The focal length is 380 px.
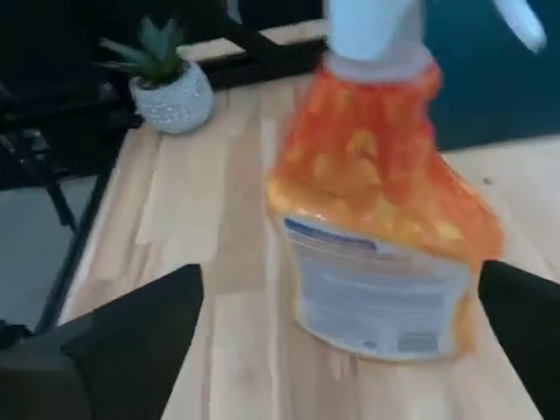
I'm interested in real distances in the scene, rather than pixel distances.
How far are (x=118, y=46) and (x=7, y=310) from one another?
1317 millimetres

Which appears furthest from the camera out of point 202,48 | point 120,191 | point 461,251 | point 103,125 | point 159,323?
point 202,48

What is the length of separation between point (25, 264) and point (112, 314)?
1744 mm

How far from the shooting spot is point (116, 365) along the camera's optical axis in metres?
0.07

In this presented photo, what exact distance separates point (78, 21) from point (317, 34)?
0.34 meters

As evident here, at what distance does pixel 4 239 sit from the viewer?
5.384 feet

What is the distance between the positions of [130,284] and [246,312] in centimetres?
11.6

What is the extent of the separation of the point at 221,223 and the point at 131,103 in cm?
28.0

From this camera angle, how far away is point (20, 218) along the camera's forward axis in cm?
171.9

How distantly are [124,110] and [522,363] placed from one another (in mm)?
576

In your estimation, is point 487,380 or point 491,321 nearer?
point 491,321

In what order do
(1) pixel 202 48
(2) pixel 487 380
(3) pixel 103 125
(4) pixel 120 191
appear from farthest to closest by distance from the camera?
1. (1) pixel 202 48
2. (3) pixel 103 125
3. (4) pixel 120 191
4. (2) pixel 487 380

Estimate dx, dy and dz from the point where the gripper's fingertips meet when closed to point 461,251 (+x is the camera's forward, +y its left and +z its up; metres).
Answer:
(0.076, -0.074, -0.002)

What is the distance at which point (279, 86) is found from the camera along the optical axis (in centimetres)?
54.1

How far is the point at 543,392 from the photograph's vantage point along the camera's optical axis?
79mm

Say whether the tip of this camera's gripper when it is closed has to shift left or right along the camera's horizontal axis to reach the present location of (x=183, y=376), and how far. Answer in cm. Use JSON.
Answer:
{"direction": "left", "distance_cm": 8.7}

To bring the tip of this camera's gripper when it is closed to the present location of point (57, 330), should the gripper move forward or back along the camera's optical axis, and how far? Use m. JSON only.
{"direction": "back", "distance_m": 0.039}

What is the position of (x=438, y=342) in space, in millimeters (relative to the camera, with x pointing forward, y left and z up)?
(233, -101, -84)

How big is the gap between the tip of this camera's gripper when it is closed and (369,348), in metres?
0.16

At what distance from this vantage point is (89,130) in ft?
1.82

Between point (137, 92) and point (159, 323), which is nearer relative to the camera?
point (159, 323)

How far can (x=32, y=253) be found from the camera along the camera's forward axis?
5.102ft

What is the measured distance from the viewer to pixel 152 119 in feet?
1.59

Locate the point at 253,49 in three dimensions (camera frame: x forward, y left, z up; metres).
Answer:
(0.530, 0.036, 0.223)

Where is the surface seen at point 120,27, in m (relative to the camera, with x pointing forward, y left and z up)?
(0.475, 0.194, 0.224)

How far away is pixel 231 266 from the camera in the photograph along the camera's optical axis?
0.34 meters
